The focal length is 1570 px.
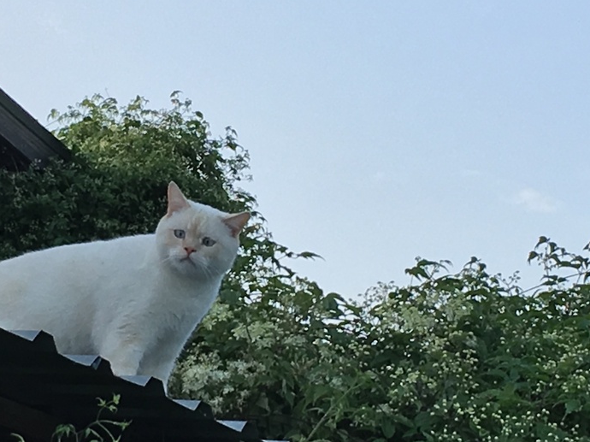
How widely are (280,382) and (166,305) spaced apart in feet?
3.88

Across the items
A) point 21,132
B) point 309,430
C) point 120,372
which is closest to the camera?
point 120,372

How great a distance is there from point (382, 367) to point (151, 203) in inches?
283

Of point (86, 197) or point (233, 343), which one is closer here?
point (233, 343)

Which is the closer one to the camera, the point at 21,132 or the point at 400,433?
the point at 400,433

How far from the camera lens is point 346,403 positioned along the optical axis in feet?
20.4

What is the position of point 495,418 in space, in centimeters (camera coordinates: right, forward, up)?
(77, 613, -76)

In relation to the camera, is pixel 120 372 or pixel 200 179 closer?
pixel 120 372

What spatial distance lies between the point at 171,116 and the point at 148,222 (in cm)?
265

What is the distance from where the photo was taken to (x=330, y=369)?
639 cm

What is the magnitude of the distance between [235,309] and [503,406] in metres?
1.38

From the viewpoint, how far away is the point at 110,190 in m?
13.3

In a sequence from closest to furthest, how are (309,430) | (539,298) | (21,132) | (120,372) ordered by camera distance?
1. (120,372)
2. (309,430)
3. (539,298)
4. (21,132)

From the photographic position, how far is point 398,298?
704 cm

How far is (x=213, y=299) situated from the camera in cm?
579

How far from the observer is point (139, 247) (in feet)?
19.1

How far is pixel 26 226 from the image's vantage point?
41.8 ft

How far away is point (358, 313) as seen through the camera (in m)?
6.93

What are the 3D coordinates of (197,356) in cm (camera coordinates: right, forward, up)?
(-42, 687, -59)

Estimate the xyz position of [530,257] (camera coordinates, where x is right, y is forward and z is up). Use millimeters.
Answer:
(1198, 8110, -188)

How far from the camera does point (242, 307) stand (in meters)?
7.03

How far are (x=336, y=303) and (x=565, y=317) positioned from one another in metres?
1.38

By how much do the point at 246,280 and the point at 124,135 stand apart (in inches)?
329
